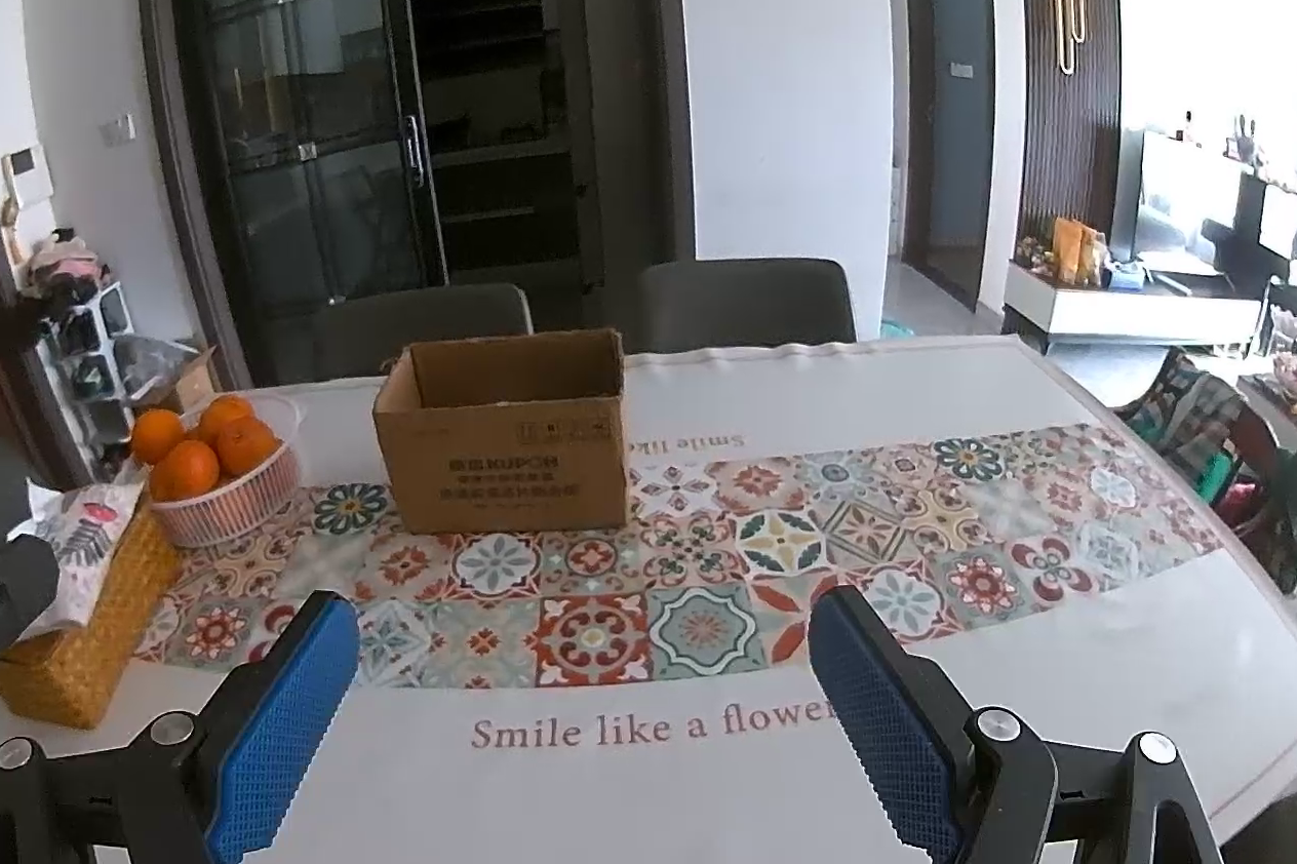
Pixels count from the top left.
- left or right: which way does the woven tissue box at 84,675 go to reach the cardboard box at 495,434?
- Right.
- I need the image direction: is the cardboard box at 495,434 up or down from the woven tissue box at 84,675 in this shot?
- Up.
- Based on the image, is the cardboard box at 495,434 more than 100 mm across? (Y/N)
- Y.
